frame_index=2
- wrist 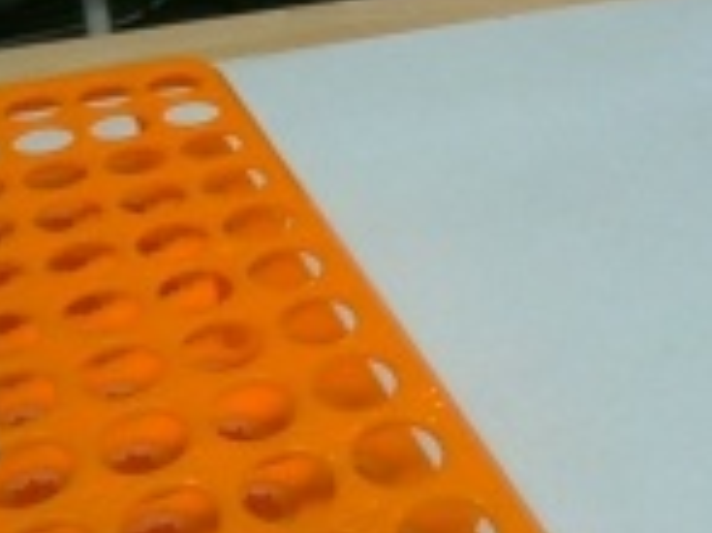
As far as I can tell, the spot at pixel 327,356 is 24cm from the camera.
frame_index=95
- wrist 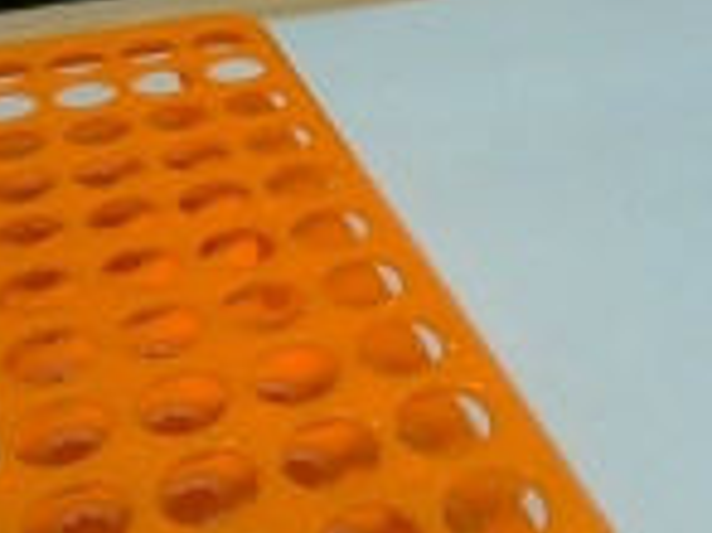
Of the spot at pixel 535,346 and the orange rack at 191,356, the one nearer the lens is the orange rack at 191,356.
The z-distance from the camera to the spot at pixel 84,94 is 32cm.
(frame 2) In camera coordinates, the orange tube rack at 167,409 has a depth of 22cm.
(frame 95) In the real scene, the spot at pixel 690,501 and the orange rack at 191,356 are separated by 12cm, point to point.
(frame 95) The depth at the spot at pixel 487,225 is 34cm.
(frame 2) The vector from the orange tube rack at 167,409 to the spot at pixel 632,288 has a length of 17cm.
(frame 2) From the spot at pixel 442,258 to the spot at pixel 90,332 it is 14cm.
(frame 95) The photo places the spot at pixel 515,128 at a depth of 39cm.
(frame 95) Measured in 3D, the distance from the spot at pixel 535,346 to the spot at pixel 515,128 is 12cm.
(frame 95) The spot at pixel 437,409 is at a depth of 21cm.
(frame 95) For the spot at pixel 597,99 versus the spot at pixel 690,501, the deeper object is the spot at pixel 597,99.
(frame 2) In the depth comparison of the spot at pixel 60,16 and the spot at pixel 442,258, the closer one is the spot at pixel 442,258.
